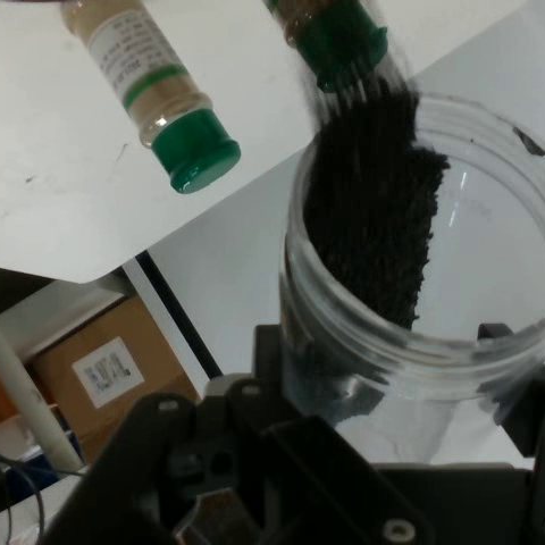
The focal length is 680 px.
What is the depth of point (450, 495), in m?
0.109
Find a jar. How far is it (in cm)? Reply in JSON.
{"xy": [170, 112], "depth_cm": 30.3}
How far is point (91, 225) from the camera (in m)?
0.590
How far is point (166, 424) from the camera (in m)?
0.129
